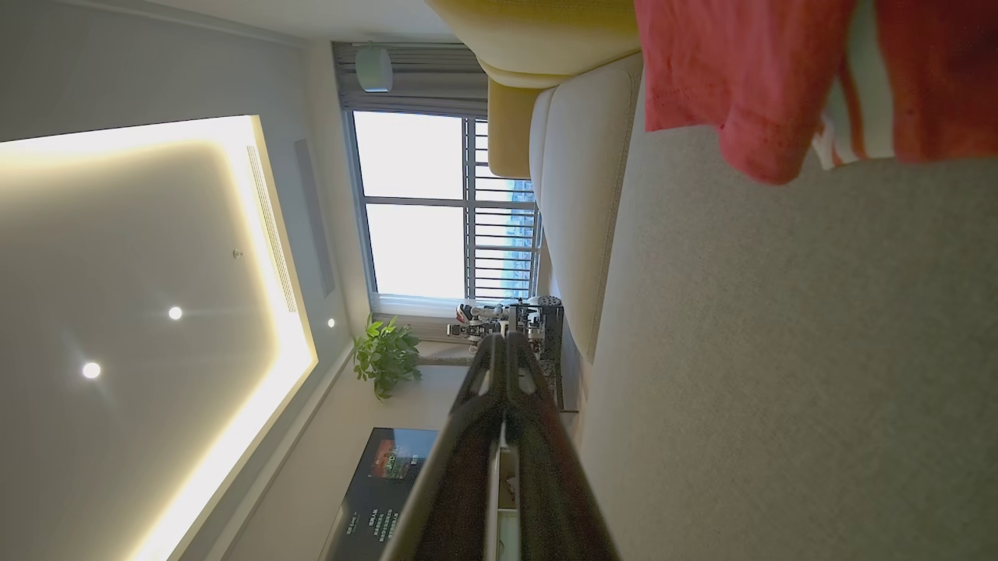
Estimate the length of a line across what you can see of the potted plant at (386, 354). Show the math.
Actual size ≈ 72.5 cm
Edges: (361, 379), (411, 331)
Size in pixels = √((411 - 361)² + (379 - 331)²) = 69 px
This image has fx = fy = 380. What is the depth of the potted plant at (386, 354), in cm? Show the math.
Distance from the camera = focal length × actual size / size in pixels = 380 × 72.5 / 69 = 399.3 cm
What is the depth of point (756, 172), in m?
0.121
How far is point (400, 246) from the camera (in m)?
4.405
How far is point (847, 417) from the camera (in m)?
0.134
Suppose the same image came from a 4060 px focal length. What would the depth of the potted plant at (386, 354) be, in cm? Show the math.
Distance from the camera = focal length × actual size / size in pixels = 4060 × 72.5 / 69 = 4265.9 cm
